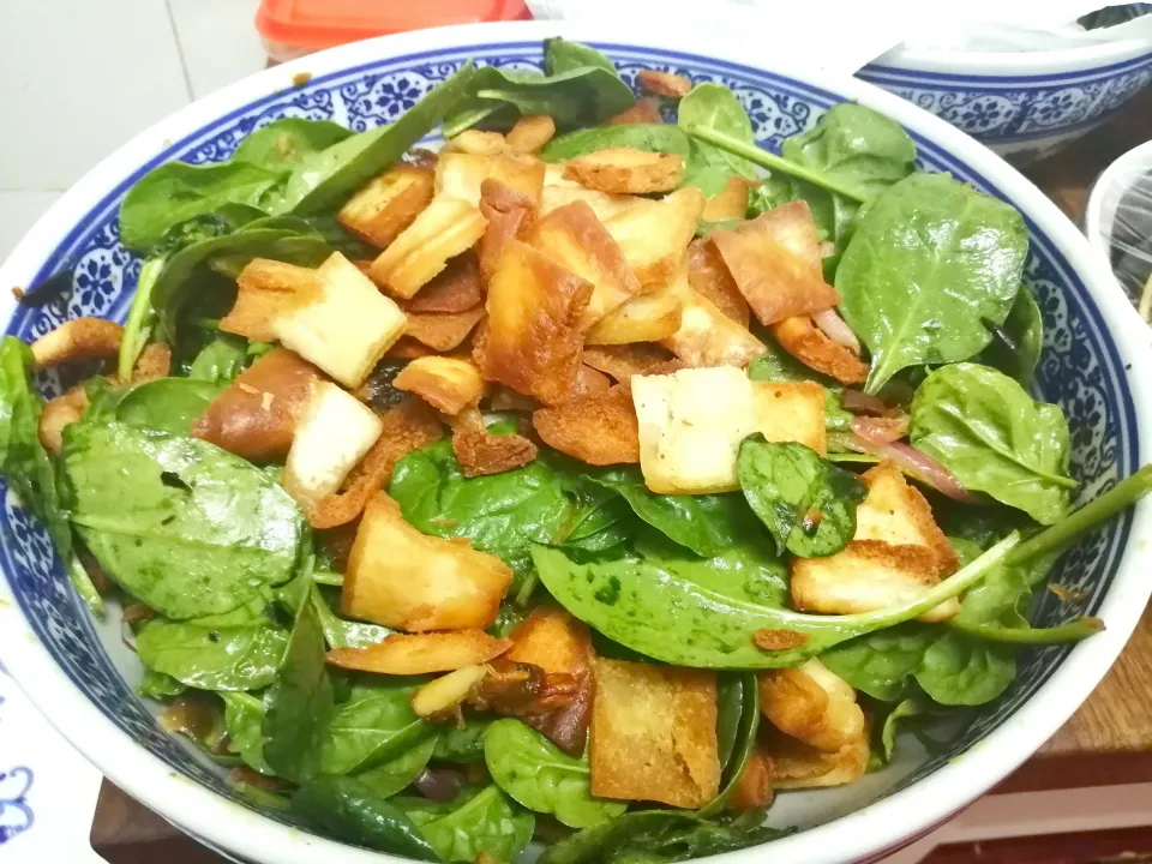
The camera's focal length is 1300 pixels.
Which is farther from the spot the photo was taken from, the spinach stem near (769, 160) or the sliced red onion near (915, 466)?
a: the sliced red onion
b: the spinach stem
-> b: the spinach stem
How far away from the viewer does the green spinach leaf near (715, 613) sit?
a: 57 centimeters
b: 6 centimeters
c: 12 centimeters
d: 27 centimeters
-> d: 27 centimeters
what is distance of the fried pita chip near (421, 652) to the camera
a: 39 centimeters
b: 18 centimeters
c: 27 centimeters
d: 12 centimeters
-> c: 27 centimeters
